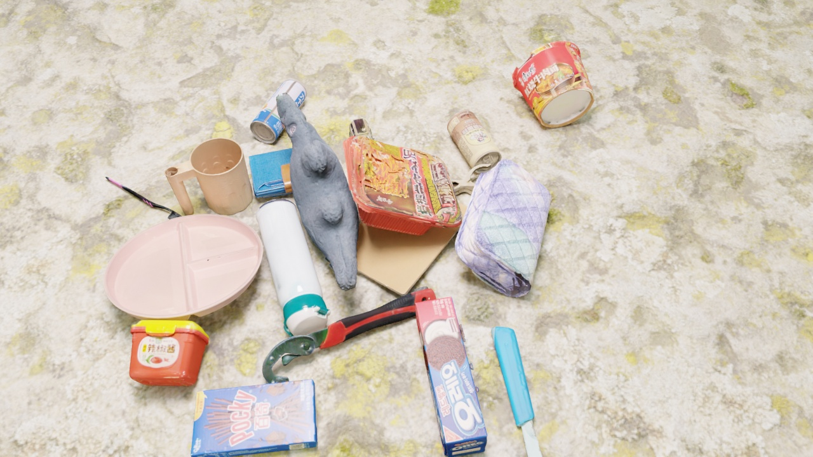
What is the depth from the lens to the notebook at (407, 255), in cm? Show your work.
Edge pixels: (358, 231), (457, 231)
True size parallel to the image plane ≈ 16.2 cm
Size in the image = 457 - 358 = 99 px
Focal length ≈ 580 px
Distance from the camera = focal length * true size / size in the image = 580 * 16.2 / 99 = 94.9 cm
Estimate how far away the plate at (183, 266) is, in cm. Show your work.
Edge pixels: (105, 275), (263, 256)
True size parallel to the image plane ≈ 23.9 cm
Size in the image = sqrt((263 - 105)^2 + (275 - 256)^2) = 159 px
Distance from the camera = focal length * true size / size in the image = 580 * 23.9 / 159 = 87.2 cm
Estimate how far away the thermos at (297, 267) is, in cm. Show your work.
Edge pixels: (274, 199), (309, 334)
True size parallel to the image plane ≈ 21.2 cm
Size in the image = sqrt((309 - 274)^2 + (334 - 199)^2) = 139 px
Distance from the camera = focal length * true size / size in the image = 580 * 21.2 / 139 = 88.5 cm
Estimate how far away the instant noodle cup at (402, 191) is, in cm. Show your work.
Edge pixels: (347, 177), (459, 205)
True size parallel to the image plane ≈ 18.3 cm
Size in the image = sqrt((459 - 347)^2 + (205 - 177)^2) = 115 px
Distance from the camera = focal length * true size / size in the image = 580 * 18.3 / 115 = 92.3 cm
